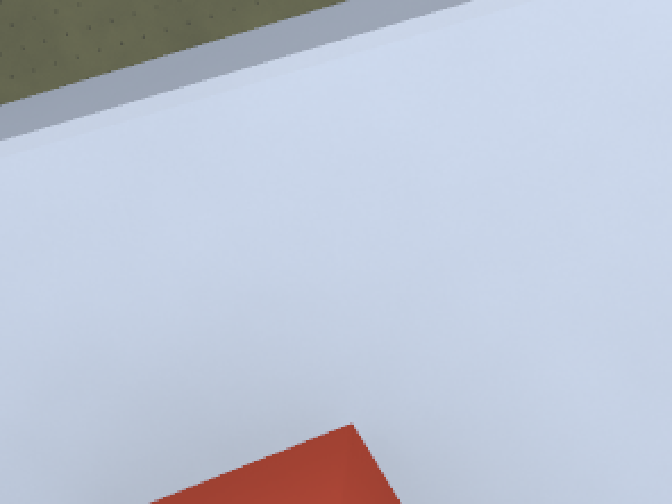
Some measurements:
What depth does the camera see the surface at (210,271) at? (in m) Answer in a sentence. In camera coordinates, the surface at (210,271) has a depth of 0.176 metres.
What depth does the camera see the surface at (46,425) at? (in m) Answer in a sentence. In camera coordinates, the surface at (46,425) has a depth of 0.191 metres.
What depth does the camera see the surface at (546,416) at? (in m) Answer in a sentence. In camera coordinates, the surface at (546,416) has a depth of 0.182 metres.
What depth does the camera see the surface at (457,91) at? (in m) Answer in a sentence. In camera coordinates, the surface at (457,91) has a depth of 0.159 metres.
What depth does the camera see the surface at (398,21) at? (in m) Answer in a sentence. In camera coordinates, the surface at (398,21) has a depth of 0.158 metres.
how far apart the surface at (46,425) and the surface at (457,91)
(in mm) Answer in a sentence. The estimated distance from the surface at (457,91) to the surface at (46,425) is 90 millimetres.
